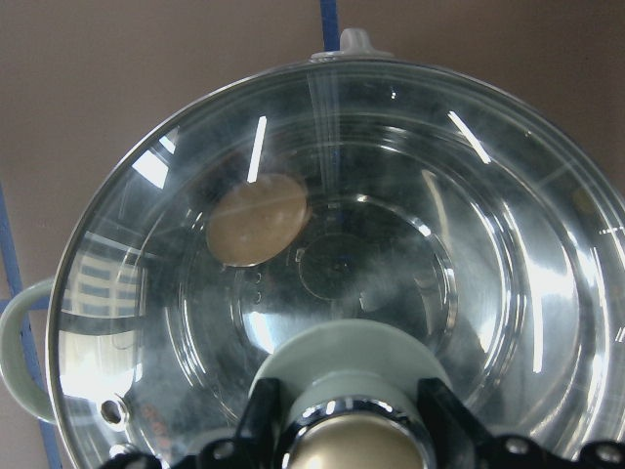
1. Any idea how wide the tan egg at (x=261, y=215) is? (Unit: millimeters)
41
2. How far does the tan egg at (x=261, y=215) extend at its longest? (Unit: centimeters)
5.8
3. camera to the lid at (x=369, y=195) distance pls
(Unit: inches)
10.1
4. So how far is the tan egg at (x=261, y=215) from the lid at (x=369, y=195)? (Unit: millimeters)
64
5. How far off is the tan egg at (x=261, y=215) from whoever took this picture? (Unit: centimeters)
23.3
